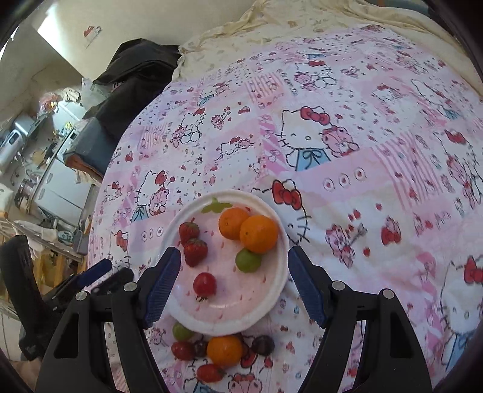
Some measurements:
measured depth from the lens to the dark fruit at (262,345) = 15.5 centimeters
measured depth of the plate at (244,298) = 21.1 centimeters
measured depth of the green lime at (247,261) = 20.9 centimeters
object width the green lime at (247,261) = 3.1 centimeters
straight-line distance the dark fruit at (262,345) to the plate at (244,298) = 6.9 centimeters
